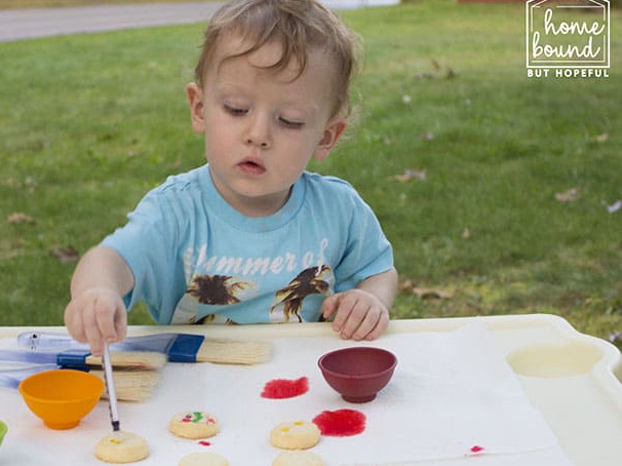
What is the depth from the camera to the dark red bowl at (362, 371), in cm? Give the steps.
Edge pixels: (317, 364), (397, 364)
Real size across the line of sight ≈ 11.4 cm
Size in the image = 397 - 317 = 80 px
Focal length ≈ 1010 px
Distance from the camera = focal length * real size / size in the image = 1010 * 11.4 / 80 = 143.9 cm
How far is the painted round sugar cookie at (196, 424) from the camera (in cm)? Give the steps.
Edge pixels: (168, 425), (219, 425)
Real size across the line of sight ≈ 6.5 cm
Size in the image = 219 - 168 = 51 px
Distance from the camera = focal length * real size / size in the image = 1010 * 6.5 / 51 = 128.7 cm
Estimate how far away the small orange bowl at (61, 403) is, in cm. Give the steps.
Edge pixels: (18, 390), (104, 390)
Real size across the line of sight ≈ 11.5 cm
Size in the image = 104 - 18 = 86 px
Distance from the camera = focal length * real size / size in the image = 1010 * 11.5 / 86 = 135.1 cm
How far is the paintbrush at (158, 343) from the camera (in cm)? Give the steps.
Edge pixels: (18, 341), (271, 351)
Real size across the line of sight ≈ 38.8 cm
Size in the image = sqrt((271 - 18)^2 + (351 - 341)^2) = 253 px
Distance from the camera = focal length * real size / size in the image = 1010 * 38.8 / 253 = 154.9 cm
